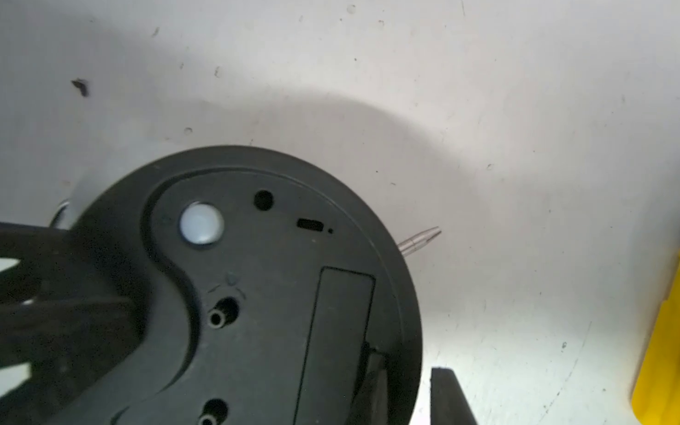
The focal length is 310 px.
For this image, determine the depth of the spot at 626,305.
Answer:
5.3 inches
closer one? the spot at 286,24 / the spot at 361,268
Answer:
the spot at 361,268
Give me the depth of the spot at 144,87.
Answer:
6.1 inches
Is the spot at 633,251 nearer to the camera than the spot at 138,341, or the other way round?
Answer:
the spot at 138,341
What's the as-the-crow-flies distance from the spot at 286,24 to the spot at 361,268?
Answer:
4.6 inches
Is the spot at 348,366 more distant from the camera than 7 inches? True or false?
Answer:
false
